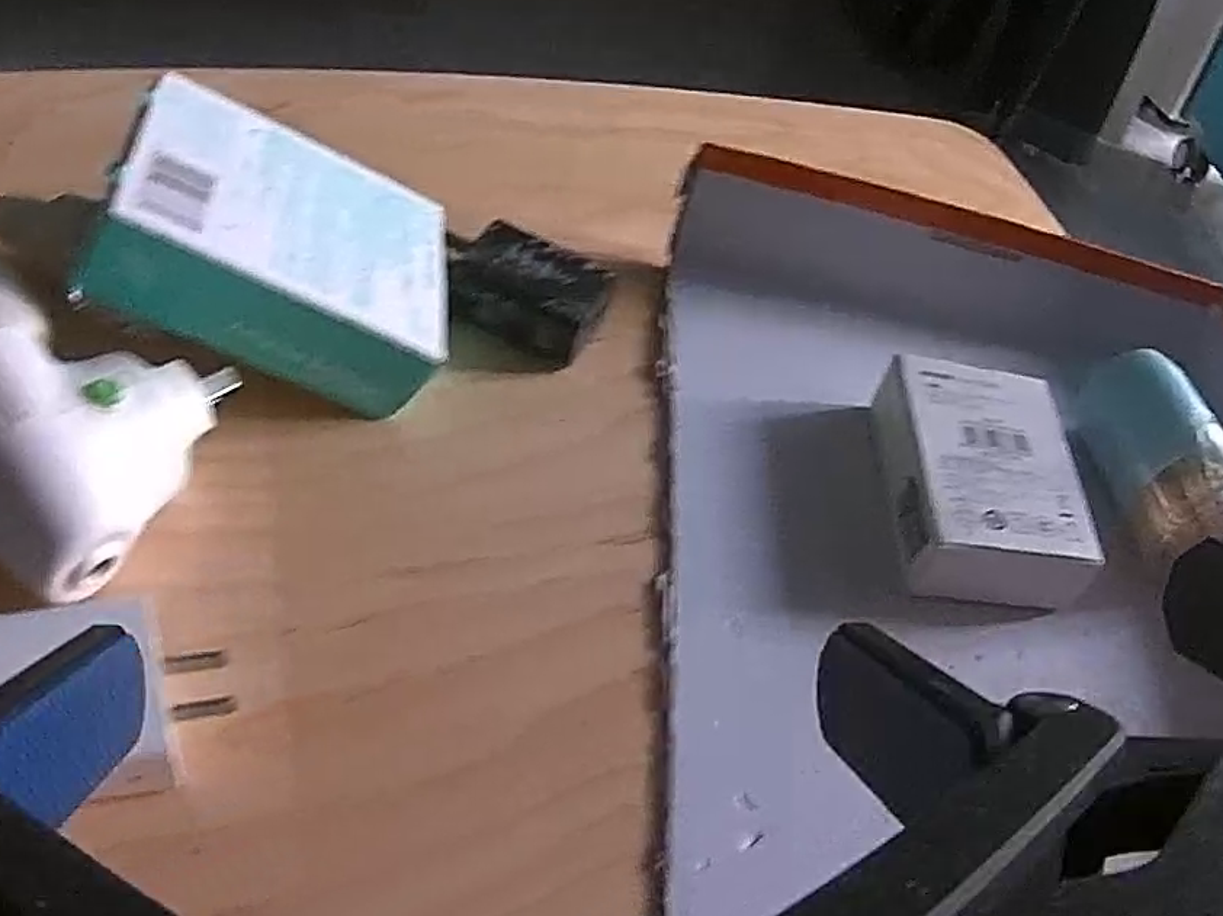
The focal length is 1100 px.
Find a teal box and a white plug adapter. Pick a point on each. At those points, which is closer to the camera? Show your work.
Teal box: at (273, 256), depth ≈ 26.6 cm
White plug adapter: at (9, 414), depth ≈ 22.0 cm
Comparison: 22.0 < 26.6
Answer: white plug adapter
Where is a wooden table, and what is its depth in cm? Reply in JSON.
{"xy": [403, 559], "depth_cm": 26.9}
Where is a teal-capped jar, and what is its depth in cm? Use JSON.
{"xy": [1165, 449], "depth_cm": 28.5}
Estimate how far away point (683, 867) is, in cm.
22.1
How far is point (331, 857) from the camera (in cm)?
21.4
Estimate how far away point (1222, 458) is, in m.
0.277
